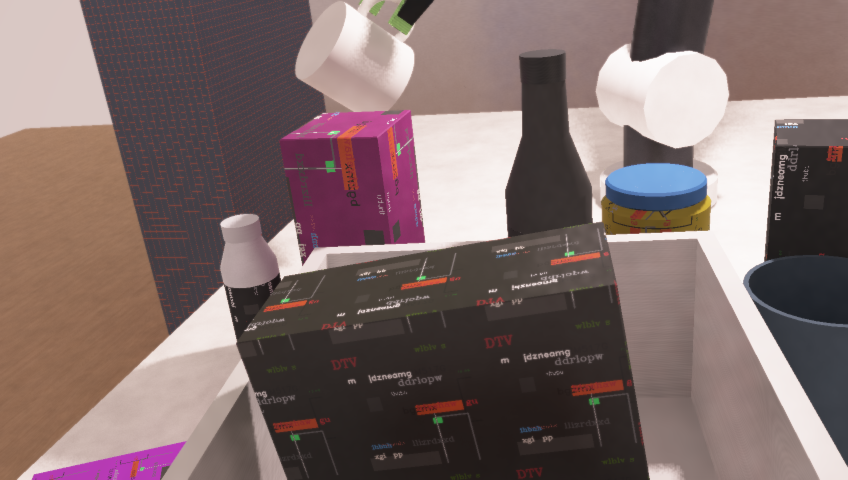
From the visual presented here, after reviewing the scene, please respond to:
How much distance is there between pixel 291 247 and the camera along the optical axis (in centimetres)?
84.8

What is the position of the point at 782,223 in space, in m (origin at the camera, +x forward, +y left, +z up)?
(0.459, -0.220, 0.010)

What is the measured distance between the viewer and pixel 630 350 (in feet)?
1.637

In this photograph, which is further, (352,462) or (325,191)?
(325,191)

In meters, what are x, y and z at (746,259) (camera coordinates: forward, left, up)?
(0.701, -0.302, -0.018)

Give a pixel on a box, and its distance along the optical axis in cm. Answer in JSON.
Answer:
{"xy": [452, 365], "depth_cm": 29.8}

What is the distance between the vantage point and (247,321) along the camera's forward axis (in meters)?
0.601

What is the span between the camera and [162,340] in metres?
2.391

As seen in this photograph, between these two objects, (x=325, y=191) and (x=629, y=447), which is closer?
(x=629, y=447)

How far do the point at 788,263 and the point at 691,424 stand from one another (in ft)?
0.388

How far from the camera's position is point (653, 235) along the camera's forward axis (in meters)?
0.473

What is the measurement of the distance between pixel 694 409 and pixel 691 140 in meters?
0.378

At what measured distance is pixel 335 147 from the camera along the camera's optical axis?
1.700 ft

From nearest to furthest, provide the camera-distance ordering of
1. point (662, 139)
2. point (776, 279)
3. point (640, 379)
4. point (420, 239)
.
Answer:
1. point (776, 279)
2. point (640, 379)
3. point (420, 239)
4. point (662, 139)

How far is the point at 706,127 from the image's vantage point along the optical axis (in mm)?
785

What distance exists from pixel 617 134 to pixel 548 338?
90.3 centimetres

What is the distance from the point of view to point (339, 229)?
544mm

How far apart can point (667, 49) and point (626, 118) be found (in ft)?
0.268
